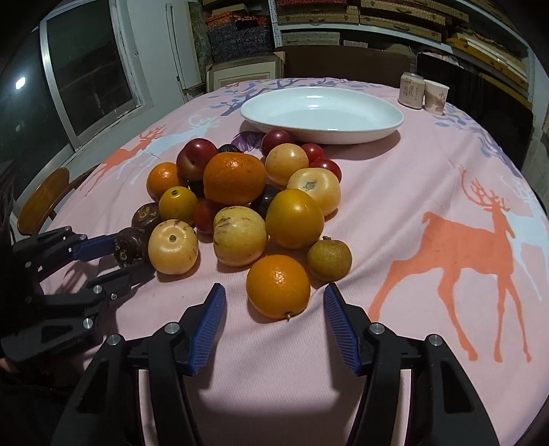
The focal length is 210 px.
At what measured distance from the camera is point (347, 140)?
0.213 meters

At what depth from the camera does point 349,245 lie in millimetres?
145

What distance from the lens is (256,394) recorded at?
0.090m

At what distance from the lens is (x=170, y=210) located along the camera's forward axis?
0.157 meters

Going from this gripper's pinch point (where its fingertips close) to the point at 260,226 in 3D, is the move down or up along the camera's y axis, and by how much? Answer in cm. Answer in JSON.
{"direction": "up", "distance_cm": 4.1}

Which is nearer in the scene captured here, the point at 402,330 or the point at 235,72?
the point at 402,330

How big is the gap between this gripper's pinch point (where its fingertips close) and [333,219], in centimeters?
7.4

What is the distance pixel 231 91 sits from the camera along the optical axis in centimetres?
55.1

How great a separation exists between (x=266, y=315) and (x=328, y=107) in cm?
37.8

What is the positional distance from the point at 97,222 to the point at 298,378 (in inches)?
10.47

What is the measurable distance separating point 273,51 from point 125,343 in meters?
1.696

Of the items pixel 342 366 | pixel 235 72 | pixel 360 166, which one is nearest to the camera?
pixel 342 366

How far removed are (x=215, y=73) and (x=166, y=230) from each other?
5.598 ft

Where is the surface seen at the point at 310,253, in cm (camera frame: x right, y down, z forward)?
(2.1, 1.2, 12.9)

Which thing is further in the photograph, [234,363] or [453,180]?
[453,180]

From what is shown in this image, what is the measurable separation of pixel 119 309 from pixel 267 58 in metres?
1.577

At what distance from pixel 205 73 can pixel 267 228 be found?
5.938 ft

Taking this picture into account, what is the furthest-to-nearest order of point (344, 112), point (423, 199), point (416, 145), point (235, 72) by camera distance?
point (235, 72), point (344, 112), point (416, 145), point (423, 199)

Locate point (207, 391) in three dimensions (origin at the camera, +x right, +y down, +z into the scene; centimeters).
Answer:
(-3.9, 8.9, 9.0)

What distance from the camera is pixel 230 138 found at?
0.298 m

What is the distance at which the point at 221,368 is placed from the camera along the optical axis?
0.100 metres

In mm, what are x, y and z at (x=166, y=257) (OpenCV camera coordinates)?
(-75, 16, 131)

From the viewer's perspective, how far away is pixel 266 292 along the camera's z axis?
0.349 feet

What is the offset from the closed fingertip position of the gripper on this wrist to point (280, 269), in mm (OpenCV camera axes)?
(1, -18, -19)

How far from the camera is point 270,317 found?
0.119 m

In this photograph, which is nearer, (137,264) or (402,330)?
(402,330)

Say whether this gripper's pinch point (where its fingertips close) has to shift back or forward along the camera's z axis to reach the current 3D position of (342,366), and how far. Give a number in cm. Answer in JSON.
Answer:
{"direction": "back", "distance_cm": 3.4}
